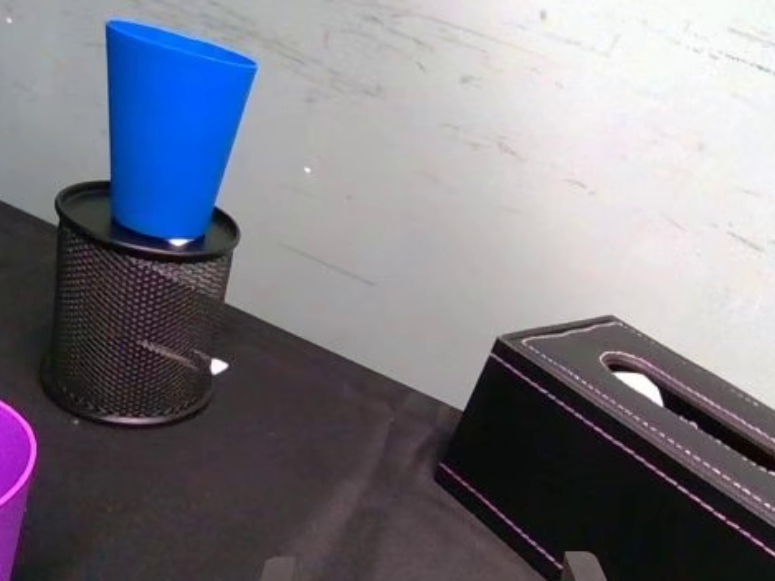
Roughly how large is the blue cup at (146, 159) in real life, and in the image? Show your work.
Real span ≈ 9.3 cm
Endpoints: (126, 227), (185, 36)
Span in pixels = √((185 − 126)² + (227 − 36)²) = 200 px
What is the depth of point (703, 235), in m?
0.585
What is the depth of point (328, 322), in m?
0.761
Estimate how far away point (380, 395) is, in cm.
42.6
